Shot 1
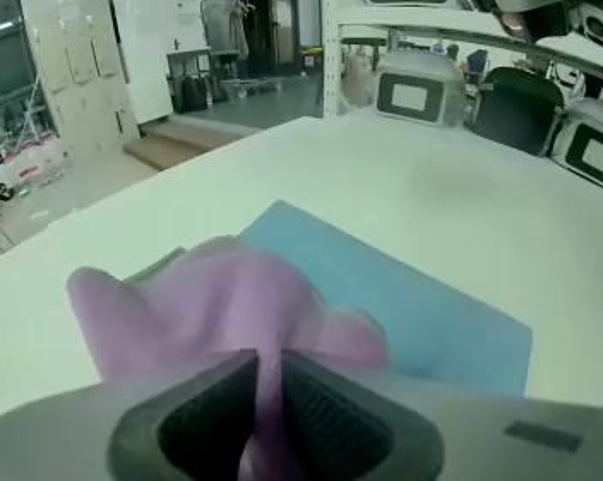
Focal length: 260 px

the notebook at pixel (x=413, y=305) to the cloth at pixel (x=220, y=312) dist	4.5in
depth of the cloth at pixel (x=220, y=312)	4.8in
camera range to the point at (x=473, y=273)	7.4in
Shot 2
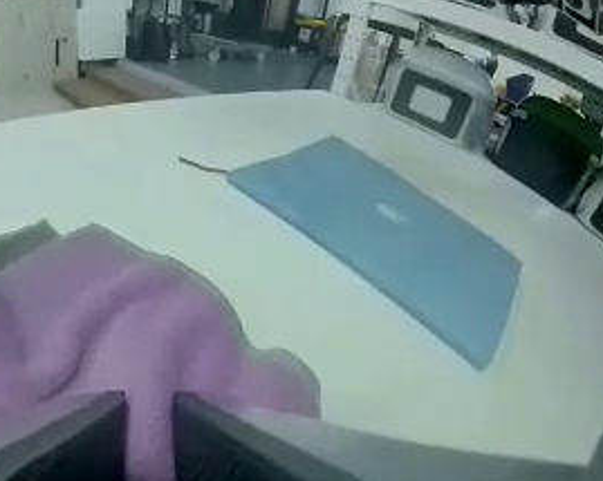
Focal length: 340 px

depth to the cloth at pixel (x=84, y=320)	4.1in
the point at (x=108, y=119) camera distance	12.2in
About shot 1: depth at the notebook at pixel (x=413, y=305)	6.0in
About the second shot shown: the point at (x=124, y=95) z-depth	89.8in
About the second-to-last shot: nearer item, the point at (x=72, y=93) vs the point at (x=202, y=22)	the point at (x=72, y=93)
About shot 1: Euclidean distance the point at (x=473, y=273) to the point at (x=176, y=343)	8.3in
